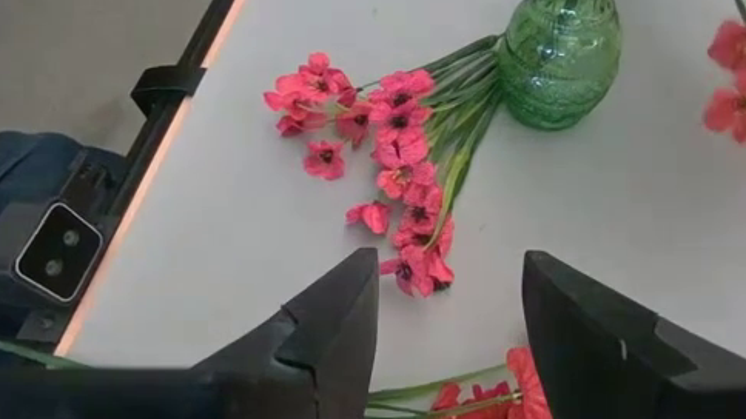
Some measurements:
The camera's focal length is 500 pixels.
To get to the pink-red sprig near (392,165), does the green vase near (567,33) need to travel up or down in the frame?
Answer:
down
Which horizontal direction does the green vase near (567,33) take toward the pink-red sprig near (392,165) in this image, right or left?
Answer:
left
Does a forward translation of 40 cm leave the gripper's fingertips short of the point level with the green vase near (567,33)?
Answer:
nope
